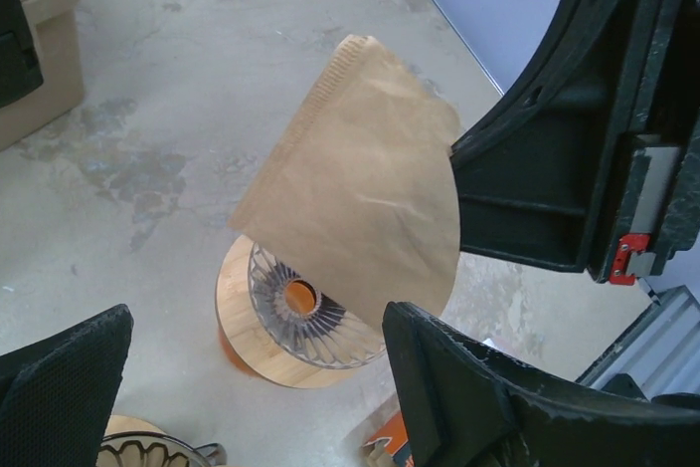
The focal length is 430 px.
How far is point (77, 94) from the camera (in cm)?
41.9
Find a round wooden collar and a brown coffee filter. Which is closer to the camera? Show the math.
Round wooden collar: pixel (264, 356), depth ≈ 26.8 cm
Brown coffee filter: pixel (347, 209), depth ≈ 18.3 cm
Compare the depths: 18.3 < 26.8
Closer to the camera: brown coffee filter
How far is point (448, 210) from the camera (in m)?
0.170
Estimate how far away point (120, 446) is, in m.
0.207
